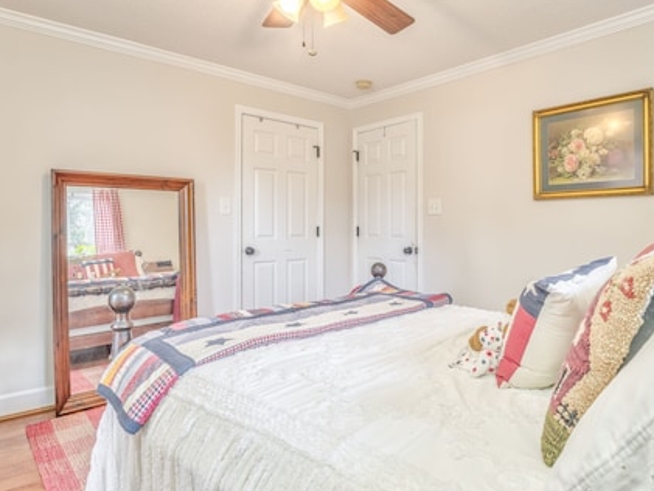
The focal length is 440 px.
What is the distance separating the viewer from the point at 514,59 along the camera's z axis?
3062mm

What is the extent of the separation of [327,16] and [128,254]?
7.10 feet

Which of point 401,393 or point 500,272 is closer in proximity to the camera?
point 401,393

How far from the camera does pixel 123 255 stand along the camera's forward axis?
10.7 feet

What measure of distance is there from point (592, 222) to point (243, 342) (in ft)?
7.65

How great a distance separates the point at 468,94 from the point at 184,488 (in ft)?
10.6

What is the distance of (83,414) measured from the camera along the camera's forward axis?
2.97 m

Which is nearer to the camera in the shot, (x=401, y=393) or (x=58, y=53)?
(x=401, y=393)

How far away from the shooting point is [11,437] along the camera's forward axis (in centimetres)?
267

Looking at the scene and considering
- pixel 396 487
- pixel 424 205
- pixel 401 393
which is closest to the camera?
pixel 396 487

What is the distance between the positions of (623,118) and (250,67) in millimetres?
2731

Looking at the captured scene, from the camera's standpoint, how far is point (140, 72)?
335 centimetres

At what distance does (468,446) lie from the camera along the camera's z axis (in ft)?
2.81

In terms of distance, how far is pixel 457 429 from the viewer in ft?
3.05

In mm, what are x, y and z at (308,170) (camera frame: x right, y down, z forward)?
(-145, -703, 4197)

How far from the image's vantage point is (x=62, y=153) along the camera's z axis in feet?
10.2

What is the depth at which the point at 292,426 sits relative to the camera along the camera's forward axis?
3.35 ft

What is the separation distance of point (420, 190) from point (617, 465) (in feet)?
11.2

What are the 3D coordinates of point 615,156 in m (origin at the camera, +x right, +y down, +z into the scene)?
(1.81, -0.56, 2.55)

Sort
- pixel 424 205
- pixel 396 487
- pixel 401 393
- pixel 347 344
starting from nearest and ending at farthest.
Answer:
pixel 396 487 → pixel 401 393 → pixel 347 344 → pixel 424 205

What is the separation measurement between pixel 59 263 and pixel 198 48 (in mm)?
1716

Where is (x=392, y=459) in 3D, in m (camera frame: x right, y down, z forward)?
(0.13, 0.41, 0.84)

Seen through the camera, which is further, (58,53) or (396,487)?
(58,53)
